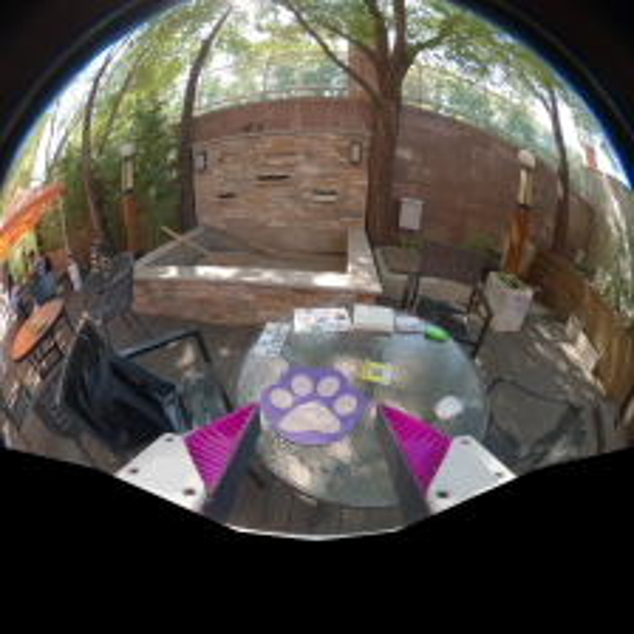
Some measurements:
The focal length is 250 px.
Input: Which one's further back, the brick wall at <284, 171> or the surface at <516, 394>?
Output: The brick wall at <284, 171> is further away.
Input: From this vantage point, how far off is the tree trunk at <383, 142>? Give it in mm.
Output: Somewhere near 2447 millimeters.
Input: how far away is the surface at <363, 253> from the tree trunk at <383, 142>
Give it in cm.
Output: I get 158.1 centimeters.
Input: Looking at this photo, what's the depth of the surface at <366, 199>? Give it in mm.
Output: Its depth is about 3063 millimeters.
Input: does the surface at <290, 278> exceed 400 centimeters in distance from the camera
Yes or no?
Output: No
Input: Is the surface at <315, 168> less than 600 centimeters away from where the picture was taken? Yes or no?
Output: Yes
